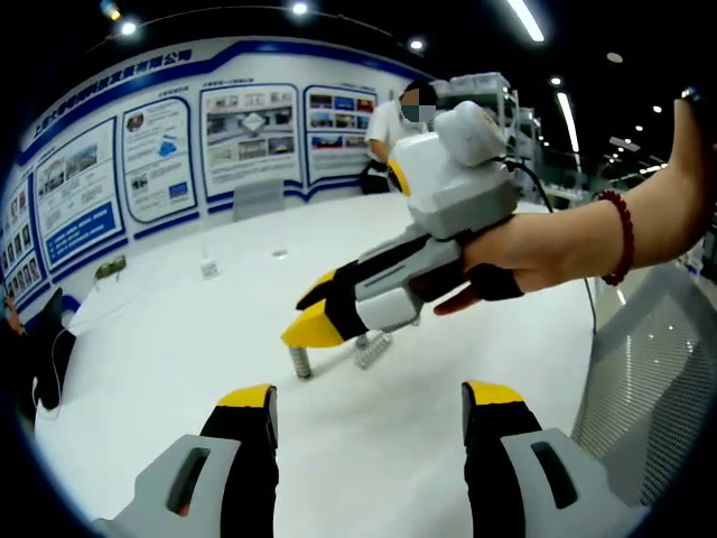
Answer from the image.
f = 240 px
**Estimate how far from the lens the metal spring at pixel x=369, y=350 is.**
Approximately 24.9 centimetres

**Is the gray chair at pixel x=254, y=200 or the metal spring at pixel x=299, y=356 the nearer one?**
The metal spring

